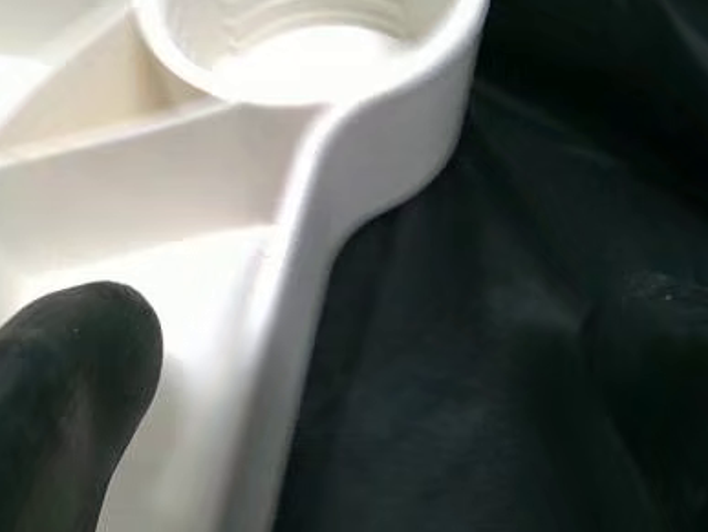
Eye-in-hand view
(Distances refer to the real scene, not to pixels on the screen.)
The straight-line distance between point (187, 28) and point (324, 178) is 0.05 metres.
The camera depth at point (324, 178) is 0.11 metres.
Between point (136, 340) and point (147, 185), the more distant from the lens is point (147, 185).
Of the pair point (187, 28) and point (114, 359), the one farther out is point (187, 28).
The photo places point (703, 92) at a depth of 0.13 metres.
